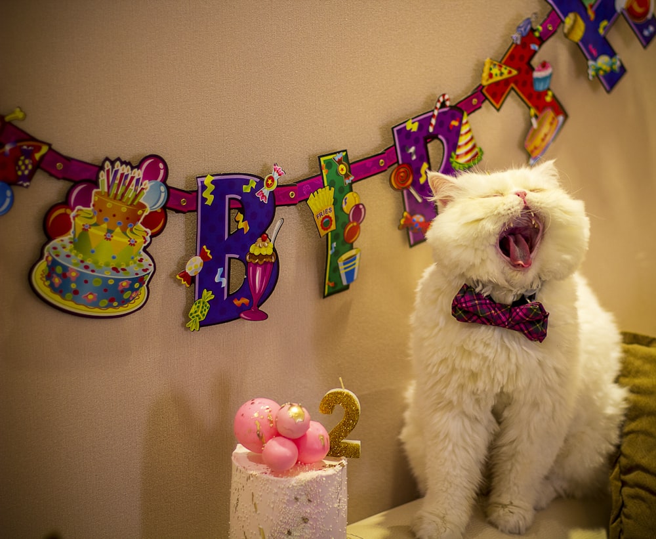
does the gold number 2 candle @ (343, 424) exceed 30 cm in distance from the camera yes
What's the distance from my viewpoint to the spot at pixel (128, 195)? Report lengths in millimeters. I'd say 765 mm.
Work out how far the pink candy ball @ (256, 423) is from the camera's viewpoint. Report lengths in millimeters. Somewhere near 742 mm.
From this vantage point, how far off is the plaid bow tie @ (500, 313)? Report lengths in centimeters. Roughly 80.4 cm from the viewpoint.
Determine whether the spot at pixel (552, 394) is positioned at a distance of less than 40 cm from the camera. no
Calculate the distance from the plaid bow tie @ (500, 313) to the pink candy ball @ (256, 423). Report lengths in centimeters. Estimated: 25.4 cm.
